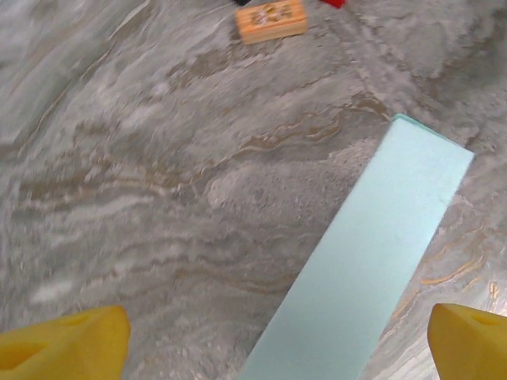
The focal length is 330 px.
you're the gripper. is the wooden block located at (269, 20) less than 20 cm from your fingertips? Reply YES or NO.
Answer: NO.
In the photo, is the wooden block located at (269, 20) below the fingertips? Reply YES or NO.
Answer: NO.
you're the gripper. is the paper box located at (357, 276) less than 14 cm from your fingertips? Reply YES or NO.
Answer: YES.
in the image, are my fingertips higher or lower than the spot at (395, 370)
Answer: Higher.
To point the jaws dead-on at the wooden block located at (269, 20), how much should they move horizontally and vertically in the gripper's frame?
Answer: 0.7 cm left, 9.2 cm up.
